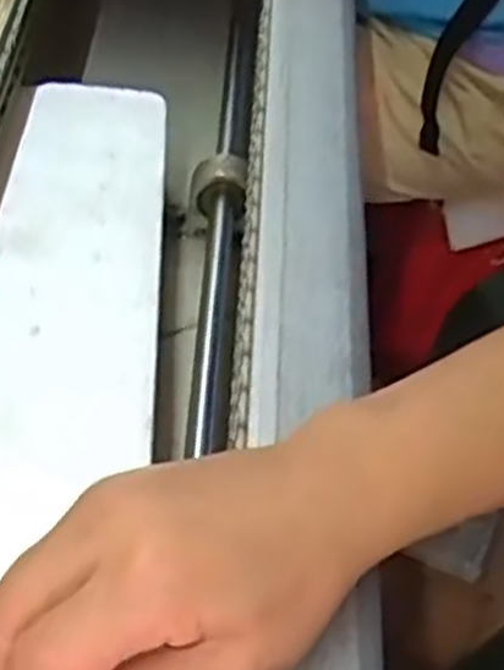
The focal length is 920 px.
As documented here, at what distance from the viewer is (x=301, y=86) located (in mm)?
506

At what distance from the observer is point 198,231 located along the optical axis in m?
0.59

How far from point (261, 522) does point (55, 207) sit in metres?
0.31

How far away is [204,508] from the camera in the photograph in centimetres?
25.4

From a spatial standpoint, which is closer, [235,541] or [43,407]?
[235,541]

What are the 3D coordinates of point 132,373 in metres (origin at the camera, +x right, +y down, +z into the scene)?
(-0.058, 0.019, 0.442)

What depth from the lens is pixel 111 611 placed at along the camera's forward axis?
0.762ft

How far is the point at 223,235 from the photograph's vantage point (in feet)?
1.81

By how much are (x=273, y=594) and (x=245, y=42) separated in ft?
1.65

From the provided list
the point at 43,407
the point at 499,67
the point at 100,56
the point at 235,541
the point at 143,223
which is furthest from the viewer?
the point at 499,67

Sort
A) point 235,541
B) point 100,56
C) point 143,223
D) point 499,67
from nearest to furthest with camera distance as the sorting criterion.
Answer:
point 235,541, point 143,223, point 100,56, point 499,67

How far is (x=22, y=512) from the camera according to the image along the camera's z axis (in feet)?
1.25

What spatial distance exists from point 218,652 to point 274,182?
26.3cm

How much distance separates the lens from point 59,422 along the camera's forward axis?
1.374ft

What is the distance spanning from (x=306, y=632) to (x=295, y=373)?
0.14 metres

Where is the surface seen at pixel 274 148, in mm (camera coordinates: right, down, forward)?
(10, -93, 477)

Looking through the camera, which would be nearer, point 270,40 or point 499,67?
point 270,40

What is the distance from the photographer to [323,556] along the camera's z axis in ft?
0.85

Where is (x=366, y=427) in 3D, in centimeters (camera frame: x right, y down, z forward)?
(3.6, 3.0, 29.8)

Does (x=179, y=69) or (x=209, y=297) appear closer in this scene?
(x=209, y=297)

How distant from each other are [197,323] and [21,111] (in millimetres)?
167

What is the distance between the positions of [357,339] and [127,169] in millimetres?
210

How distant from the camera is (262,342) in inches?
15.45
